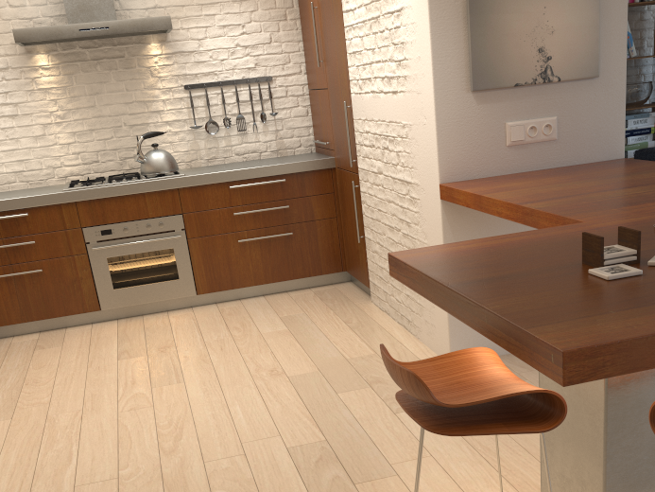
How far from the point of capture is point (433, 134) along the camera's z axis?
13.3ft

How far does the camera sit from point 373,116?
16.4 ft

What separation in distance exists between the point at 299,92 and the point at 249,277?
1.49 metres

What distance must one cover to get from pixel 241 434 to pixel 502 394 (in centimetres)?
191

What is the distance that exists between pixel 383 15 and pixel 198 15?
7.19ft

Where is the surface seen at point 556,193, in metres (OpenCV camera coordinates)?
(0.92, -0.21, 3.40)

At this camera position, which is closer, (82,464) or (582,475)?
(582,475)

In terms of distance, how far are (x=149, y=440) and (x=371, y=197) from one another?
2.25 m

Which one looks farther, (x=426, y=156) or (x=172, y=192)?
(x=172, y=192)

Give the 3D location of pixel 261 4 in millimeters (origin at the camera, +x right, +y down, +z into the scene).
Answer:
(-465, -1689, 6454)

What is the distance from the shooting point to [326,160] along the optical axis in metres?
6.09

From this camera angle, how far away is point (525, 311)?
1.82 metres

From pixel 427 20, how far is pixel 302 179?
7.51 feet

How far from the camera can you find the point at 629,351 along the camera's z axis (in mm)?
1563

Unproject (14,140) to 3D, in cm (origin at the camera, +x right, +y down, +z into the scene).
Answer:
(-219, -71, 620)

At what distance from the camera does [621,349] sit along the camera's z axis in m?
1.56

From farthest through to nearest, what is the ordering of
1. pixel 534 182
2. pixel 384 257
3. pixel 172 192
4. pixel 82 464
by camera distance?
pixel 172 192 > pixel 384 257 > pixel 534 182 > pixel 82 464

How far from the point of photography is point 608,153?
4250 mm

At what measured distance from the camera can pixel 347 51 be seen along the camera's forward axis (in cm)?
537

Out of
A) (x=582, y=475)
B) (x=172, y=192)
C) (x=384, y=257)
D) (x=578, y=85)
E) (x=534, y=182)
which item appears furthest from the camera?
(x=172, y=192)

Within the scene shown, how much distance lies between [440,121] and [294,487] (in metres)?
1.89

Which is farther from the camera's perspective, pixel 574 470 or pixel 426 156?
pixel 426 156

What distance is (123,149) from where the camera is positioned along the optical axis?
251 inches
